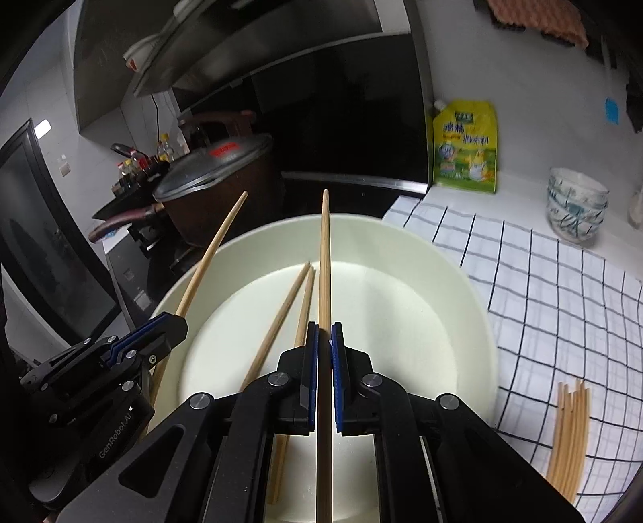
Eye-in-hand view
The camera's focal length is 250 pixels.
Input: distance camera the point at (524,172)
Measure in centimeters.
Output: Roughly 31.9 cm
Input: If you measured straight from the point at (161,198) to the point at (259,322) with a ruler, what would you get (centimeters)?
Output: Roughly 20.5 cm
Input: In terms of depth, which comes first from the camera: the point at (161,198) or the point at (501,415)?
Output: The point at (501,415)
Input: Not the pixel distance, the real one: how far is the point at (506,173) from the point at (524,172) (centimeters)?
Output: Roughly 4.1 cm
